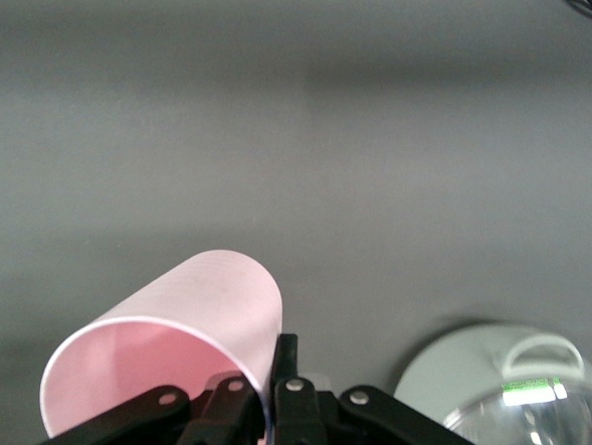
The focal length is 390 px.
how far the cup near x=170, y=355 from the pot near x=490, y=386
Measure in inches. Use a full sentence.
The distance separating the cup near x=170, y=355 and the pot near x=490, y=386 is roughly 12.1 inches.
Can you tell me which is farther away, the pot near x=490, y=386 or the cup near x=170, y=355? Use a full sentence.
As for the pot near x=490, y=386 and the cup near x=170, y=355, the farther away is the pot.
How far into the scene is the surface at x=135, y=406, counting from the camera in inches? Use a full sentence.
The scene depth at the surface at x=135, y=406 is 4.2 inches.
What's the distance from my viewpoint to the surface at x=55, y=373 in inches? Use a full sentence.
In camera coordinates, the surface at x=55, y=373 has a depth of 4.7 inches.
how far away is the surface at x=152, y=203 from the camera in this shot
Measure in inches. Use a full sentence.
The camera's distance to the surface at x=152, y=203 comes out to 18.1 inches.
Figure out whether the surface at x=347, y=23 or the surface at x=215, y=390 is nearer the camera. Use a full sentence.
Of the two, the surface at x=215, y=390 and the surface at x=347, y=23, the one nearest the camera is the surface at x=215, y=390.
Please tell me the depth of the surface at x=418, y=331 as seen from the camera. Measure in inches. Use a full sentence.
The z-distance from the camera to the surface at x=418, y=331 is 18.6 inches.
